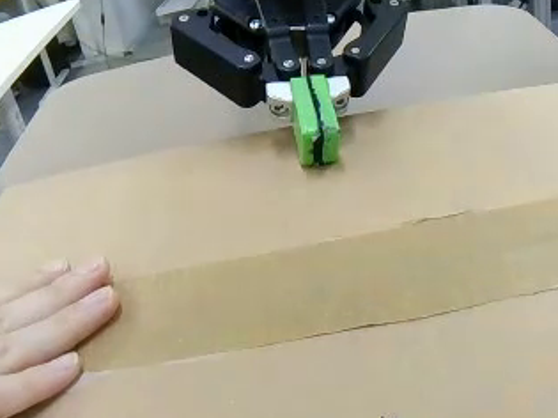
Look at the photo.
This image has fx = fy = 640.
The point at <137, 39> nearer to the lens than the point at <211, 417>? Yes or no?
no
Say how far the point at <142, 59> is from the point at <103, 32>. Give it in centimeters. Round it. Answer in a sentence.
I'd say 31 centimetres.
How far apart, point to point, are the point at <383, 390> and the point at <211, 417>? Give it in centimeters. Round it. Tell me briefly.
Looks like 5 centimetres.
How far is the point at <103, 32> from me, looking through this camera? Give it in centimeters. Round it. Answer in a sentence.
It's about 357 centimetres away.
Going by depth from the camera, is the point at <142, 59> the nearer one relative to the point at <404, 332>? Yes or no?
no
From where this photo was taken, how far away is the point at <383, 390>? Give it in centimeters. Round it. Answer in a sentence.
The point at <383, 390> sits about 18 centimetres away.
